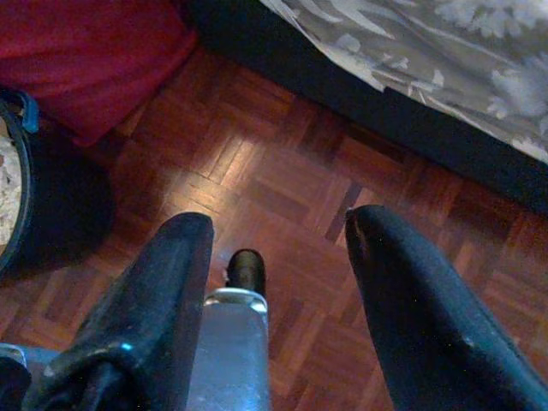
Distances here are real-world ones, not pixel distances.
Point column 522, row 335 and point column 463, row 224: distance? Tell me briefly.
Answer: Looks like 251 millimeters.
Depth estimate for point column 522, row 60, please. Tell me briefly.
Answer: Around 354 millimeters.
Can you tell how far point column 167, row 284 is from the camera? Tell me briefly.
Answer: 63 millimeters or so.
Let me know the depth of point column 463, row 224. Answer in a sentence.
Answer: The camera is 673 millimeters from point column 463, row 224.
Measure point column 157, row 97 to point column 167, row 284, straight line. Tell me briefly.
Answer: Around 672 millimeters, point to point.
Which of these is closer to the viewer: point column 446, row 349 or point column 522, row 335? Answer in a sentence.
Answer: It looks like point column 446, row 349 is nearer.
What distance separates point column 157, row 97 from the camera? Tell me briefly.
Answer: Approximately 665 millimeters.
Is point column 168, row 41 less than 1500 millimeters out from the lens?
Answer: Yes
